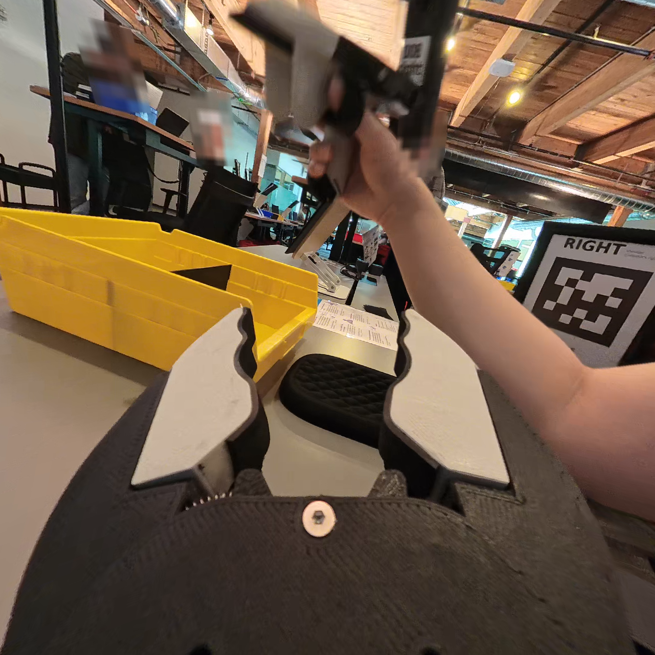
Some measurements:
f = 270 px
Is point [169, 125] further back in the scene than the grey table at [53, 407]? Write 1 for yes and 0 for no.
1
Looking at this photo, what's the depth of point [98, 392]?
Roughly 22.1 centimetres.
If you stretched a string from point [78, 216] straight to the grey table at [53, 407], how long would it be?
Just about 25.5 centimetres.
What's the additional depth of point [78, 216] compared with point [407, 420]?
The gap is 25.9 centimetres.
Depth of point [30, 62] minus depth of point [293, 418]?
Roughly 313.7 centimetres.
